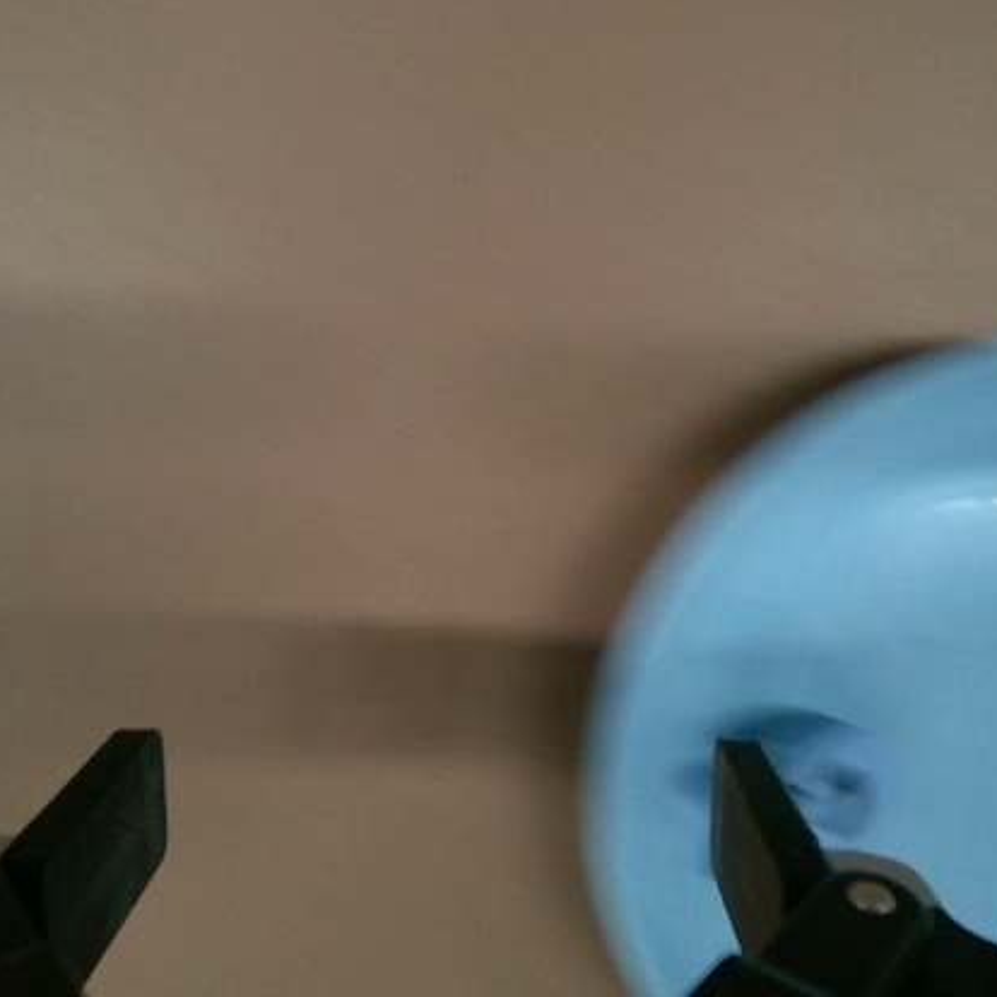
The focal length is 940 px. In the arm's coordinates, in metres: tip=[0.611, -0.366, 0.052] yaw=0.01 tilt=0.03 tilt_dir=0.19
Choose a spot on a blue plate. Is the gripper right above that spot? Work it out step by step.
Blue plate: at (969, 593)
Going straight down, the gripper lands at: (449, 669)
Offset right in the image: about 0.124 m
Offset up in the image: about 0.016 m
Image right, in the arm's axes = (cos(yaw), sin(yaw)) = (cos(0.01), sin(0.01)) = (1.000, 0.010)
Image up, in the arm's axes = (-sin(yaw), cos(yaw)) = (-0.010, 1.000)
Move = offset right * image right + offset up * image up = 0.124 * (1.000, 0.010) + 0.016 * (-0.010, 1.000) = (0.124, 0.017) m
New position = tip + move = (0.611, -0.366) + (0.124, 0.017) = (0.735, -0.349) m
Length of the move = sqrt(0.124^2 + 0.017^2) = 0.125 m
Lined up (within 0.02 m)? 0.125 >= 0.02, so no
